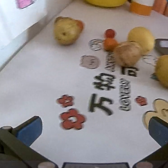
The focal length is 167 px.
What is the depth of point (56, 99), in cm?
21.8
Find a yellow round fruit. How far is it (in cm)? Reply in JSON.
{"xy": [141, 38], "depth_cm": 31.2}
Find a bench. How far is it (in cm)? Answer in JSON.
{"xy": [40, 83], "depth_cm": 23.4}
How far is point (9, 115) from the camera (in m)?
0.183
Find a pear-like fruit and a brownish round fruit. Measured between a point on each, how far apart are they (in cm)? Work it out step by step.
Pear-like fruit: at (66, 30), depth ≈ 28.8 cm
Brownish round fruit: at (128, 53), depth ≈ 27.0 cm
Gap in the image plane ≈ 11.5 cm
Depth gap = 28.8 - 27.0 = 1.8 cm
Total distance = √(gap in the image plane² + depth gap²) = √(11.5² + 1.8²) = 11.6 cm
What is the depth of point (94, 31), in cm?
39.1
